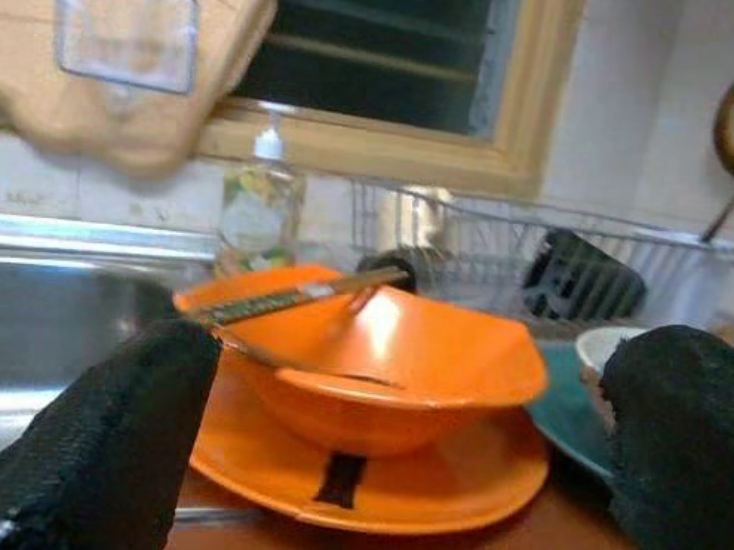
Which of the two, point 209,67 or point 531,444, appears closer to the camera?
point 531,444

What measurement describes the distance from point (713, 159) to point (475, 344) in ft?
1.89

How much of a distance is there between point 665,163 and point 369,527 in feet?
2.54

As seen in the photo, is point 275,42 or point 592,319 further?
point 275,42

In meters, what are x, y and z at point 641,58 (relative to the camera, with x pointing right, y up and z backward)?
(0.374, 0.295, -0.817)

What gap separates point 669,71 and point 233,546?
0.86 m

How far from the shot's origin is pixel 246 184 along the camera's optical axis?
0.57 metres

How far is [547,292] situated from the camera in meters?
0.56

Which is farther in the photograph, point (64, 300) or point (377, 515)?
point (64, 300)

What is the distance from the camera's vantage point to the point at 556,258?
54.7 centimetres

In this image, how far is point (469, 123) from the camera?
0.83 m

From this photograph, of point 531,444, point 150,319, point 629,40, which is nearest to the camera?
point 531,444

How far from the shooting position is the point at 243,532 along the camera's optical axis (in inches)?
9.15

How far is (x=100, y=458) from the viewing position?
2.53 inches

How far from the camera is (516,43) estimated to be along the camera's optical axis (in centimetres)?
80.0

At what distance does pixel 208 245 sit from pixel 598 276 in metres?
0.41

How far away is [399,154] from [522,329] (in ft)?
1.43

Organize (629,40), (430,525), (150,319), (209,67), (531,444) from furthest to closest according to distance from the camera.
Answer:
1. (629,40)
2. (209,67)
3. (150,319)
4. (531,444)
5. (430,525)

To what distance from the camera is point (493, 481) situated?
28.4cm

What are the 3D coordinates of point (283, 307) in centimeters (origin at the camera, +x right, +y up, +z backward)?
(-4.2, -1.7, -30.3)

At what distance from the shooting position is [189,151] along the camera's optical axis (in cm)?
65.4

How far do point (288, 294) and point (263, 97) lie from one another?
47.8 cm

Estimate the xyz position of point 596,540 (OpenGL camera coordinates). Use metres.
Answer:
(0.102, -0.117, -0.259)
